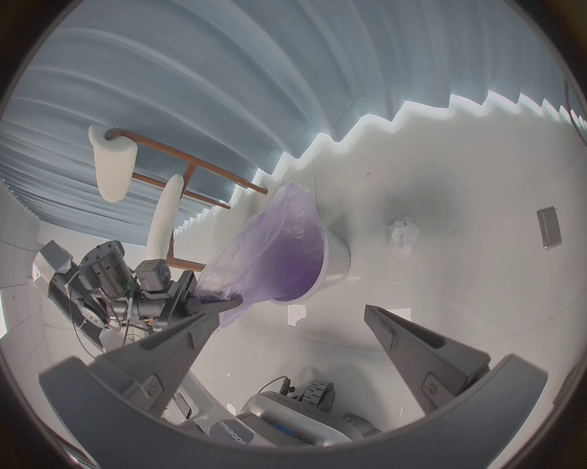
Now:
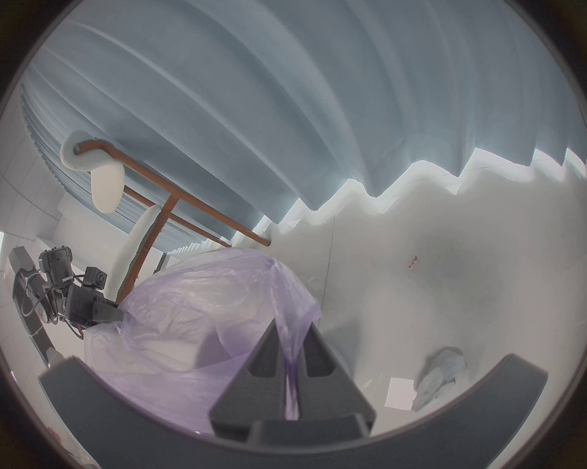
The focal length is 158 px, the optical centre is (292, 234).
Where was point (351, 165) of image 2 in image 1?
[320, 123]
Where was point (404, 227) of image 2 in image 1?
[360, 157]
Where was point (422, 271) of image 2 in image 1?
[375, 179]
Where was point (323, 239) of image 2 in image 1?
[308, 176]
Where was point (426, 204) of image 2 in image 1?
[372, 141]
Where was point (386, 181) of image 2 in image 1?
[344, 130]
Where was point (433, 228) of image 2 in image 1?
[378, 154]
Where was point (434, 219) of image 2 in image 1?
[378, 149]
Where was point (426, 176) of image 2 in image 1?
[372, 124]
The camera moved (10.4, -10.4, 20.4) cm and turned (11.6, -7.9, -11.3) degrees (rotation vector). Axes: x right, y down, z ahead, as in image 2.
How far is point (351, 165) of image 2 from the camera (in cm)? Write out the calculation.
In image 1: (320, 123)
Lens distortion: too large to triangulate
Depth by eye ≈ 37.8 cm
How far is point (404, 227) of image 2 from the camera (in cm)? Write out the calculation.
In image 1: (360, 157)
Lens distortion: too large to triangulate
Depth by eye ≈ 33.2 cm
